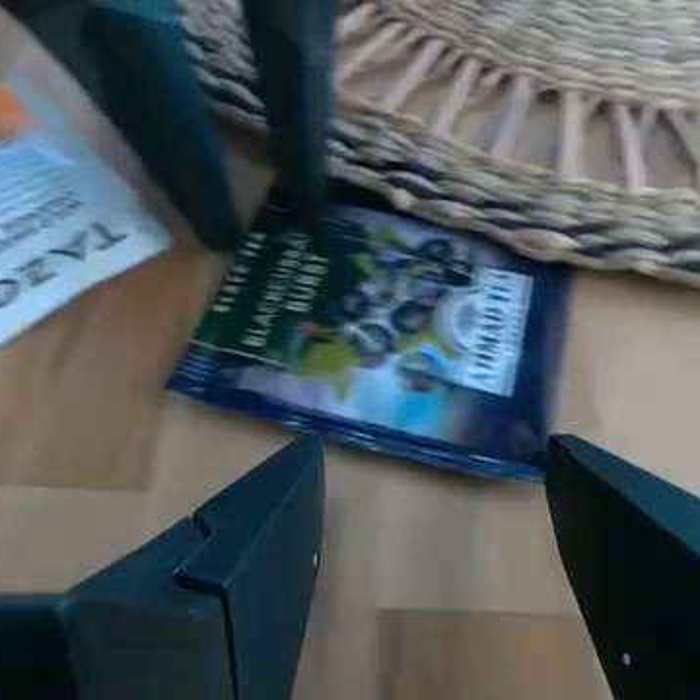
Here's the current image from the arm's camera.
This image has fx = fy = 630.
<question>is the gripper right of the dark sachet
Answer yes or no.</question>
<answer>Yes</answer>
<question>Along the tool's pointing axis, how far past the tip is the dark sachet?</question>
<answer>Roughly 3.0 centimeters</answer>
